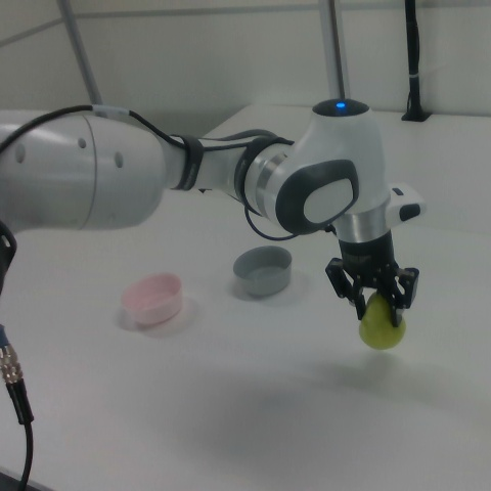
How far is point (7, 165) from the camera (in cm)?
51.3
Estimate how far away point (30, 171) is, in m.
0.522
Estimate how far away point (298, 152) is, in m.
0.721
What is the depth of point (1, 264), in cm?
49.8
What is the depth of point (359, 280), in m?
0.894
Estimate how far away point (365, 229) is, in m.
0.806
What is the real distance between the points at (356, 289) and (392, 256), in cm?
8.4
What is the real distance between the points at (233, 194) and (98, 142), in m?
0.256
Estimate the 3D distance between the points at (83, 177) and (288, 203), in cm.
23.5
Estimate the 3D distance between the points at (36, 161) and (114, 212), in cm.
8.0
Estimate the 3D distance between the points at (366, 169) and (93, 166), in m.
0.330
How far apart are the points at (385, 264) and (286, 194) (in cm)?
21.3
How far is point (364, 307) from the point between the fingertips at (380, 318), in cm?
3.0
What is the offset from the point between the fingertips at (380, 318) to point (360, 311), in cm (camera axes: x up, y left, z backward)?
1.2, 3.0, 0.5
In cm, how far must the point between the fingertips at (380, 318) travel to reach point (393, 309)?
4.8
